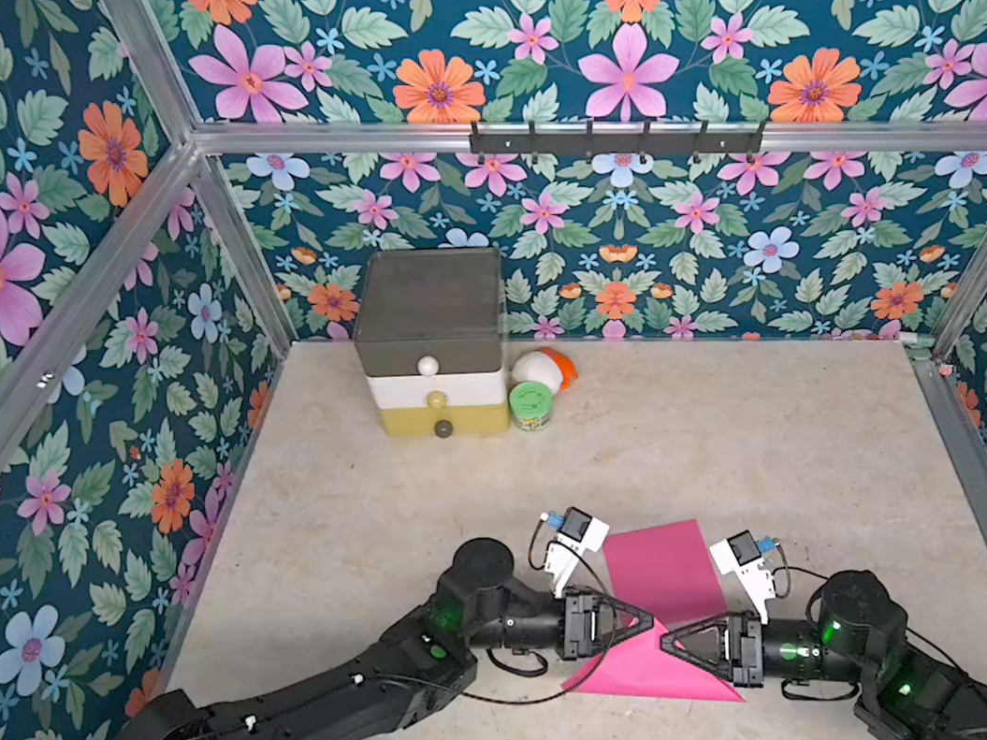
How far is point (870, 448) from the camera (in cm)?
108.5
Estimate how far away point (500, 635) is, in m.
0.67
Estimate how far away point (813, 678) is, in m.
0.66
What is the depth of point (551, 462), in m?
1.07
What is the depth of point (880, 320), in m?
1.24
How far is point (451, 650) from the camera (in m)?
0.66
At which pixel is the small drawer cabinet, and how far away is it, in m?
(428, 338), 0.949 m
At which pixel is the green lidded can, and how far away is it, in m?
(533, 402), 1.076 m
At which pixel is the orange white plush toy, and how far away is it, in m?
(550, 367), 1.118 m
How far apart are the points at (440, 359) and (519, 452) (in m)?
0.21
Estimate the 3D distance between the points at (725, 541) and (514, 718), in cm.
35.6
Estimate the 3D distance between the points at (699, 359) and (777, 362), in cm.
13.8
